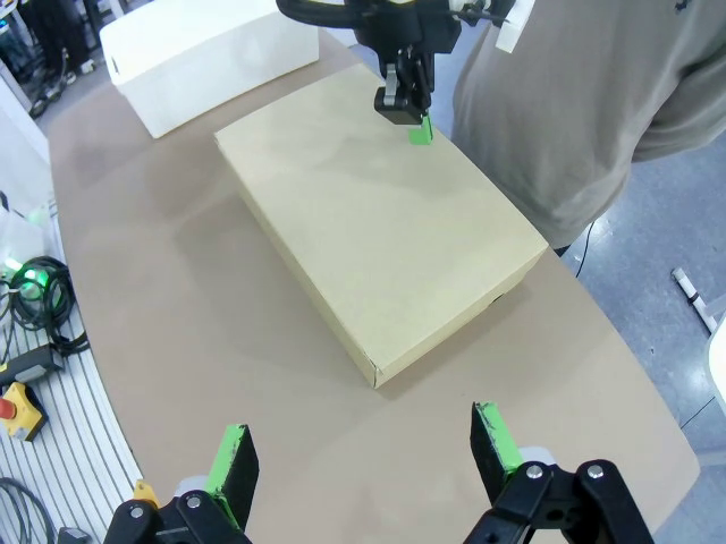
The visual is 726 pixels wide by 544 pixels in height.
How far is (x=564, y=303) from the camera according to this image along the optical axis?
0.435 m

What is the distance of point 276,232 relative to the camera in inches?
16.06

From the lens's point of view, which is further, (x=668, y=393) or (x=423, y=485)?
(x=668, y=393)

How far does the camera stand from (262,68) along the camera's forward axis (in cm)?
57.9

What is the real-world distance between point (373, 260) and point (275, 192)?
0.130 m

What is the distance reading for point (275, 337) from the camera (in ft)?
1.589

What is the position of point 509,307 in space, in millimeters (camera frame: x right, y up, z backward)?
(178, -25, -445)

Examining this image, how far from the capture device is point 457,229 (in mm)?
362

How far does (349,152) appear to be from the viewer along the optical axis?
0.410 metres

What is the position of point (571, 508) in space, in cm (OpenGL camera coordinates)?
(5.4, -5.5, -8.2)

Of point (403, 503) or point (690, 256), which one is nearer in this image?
point (403, 503)

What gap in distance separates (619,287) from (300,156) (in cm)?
128.4

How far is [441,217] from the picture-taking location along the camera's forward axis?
1.211ft

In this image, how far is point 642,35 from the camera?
11.21 inches

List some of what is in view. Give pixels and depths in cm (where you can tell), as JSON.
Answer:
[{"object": "closed tan cardboard box", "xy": [380, 232], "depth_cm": 37.3}, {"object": "person", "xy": [579, 102]}, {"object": "white rounded plastic box", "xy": [205, 51], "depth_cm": 50.1}, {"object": "brown table", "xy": [171, 307], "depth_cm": 52.5}]

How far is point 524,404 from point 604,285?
3.579 ft

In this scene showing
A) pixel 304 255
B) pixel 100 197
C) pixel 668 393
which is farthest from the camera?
pixel 668 393

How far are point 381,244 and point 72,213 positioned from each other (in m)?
0.594
